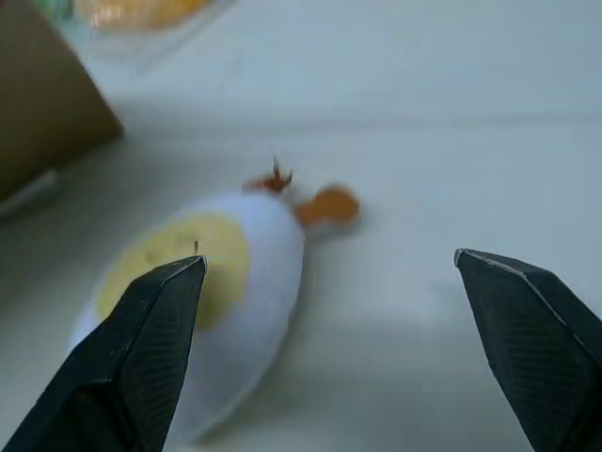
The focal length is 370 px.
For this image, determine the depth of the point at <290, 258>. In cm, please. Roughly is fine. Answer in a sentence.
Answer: The depth of the point at <290, 258> is 12 cm.
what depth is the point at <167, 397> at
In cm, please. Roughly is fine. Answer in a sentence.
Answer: The range from the camera to the point at <167, 397> is 7 cm.
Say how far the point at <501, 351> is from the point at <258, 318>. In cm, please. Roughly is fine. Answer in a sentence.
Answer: The 3D distance between the point at <501, 351> and the point at <258, 318> comes to 6 cm.
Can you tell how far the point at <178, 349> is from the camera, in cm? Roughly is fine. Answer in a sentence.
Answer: Measured from the camera, the point at <178, 349> is 8 cm away.
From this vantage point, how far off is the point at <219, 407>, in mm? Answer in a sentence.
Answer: The point at <219, 407> is at a depth of 96 mm.
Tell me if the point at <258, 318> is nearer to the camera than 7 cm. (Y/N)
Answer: N.
